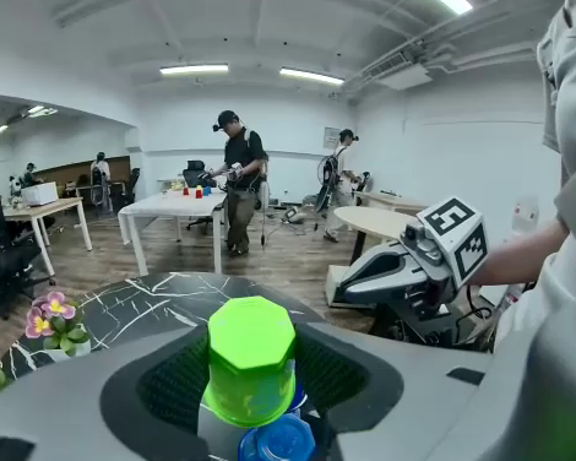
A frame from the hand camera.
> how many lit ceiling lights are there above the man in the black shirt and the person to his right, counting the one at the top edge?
three
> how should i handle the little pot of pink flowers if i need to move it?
hold it by the pot and lift gently so you don't crush the petals.
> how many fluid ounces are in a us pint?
16 fluid ounces
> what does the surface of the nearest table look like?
black with white marble-like veins
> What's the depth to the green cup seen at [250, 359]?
In camera coordinates, the green cup seen at [250, 359] has a depth of 8cm.
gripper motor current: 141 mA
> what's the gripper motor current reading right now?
141 mA
